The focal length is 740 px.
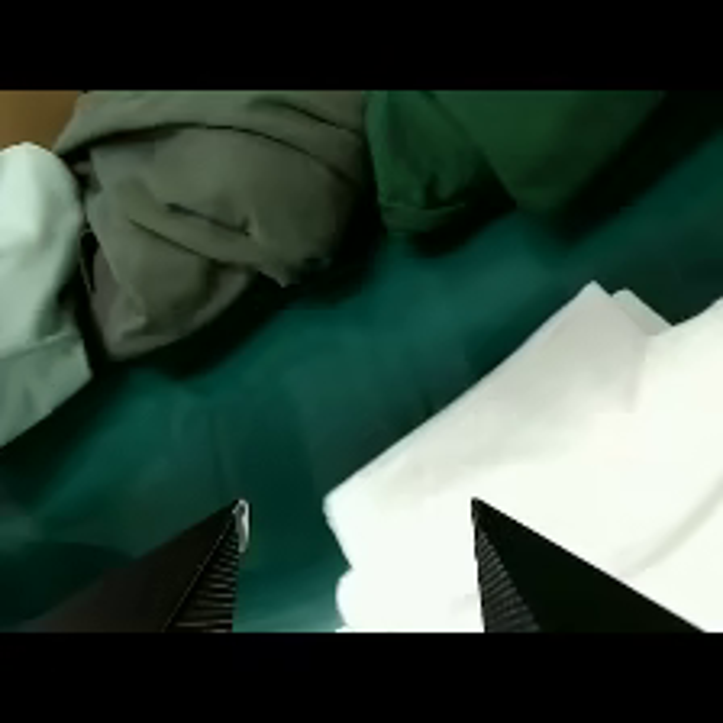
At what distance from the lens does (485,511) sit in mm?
152

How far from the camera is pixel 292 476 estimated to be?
1.234ft

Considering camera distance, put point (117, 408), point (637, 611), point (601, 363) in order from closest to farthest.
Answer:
point (637, 611), point (601, 363), point (117, 408)

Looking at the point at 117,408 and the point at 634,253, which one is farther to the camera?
the point at 117,408

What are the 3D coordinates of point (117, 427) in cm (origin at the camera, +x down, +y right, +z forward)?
(1.6, -11.9, 44.7)

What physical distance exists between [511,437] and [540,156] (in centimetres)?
12.4

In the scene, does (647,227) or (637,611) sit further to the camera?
(647,227)

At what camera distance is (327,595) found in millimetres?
345

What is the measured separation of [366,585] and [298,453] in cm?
8.1

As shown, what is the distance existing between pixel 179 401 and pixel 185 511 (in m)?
0.067

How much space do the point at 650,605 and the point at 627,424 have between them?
0.673 ft

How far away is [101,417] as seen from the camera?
456mm

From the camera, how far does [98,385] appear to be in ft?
1.533

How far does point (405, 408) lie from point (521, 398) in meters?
0.058

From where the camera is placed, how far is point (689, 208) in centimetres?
32.2

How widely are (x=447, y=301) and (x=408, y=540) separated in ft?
0.394

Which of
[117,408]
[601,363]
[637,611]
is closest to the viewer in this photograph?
[637,611]

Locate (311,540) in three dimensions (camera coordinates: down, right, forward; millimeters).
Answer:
(67, -1, 358)

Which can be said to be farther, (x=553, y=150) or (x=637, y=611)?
(x=553, y=150)

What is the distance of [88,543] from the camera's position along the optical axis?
0.428 meters

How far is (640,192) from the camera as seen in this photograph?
13.19 inches

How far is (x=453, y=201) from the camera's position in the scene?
359 mm

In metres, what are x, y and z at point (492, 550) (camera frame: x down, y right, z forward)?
(0.028, 0.033, 0.139)
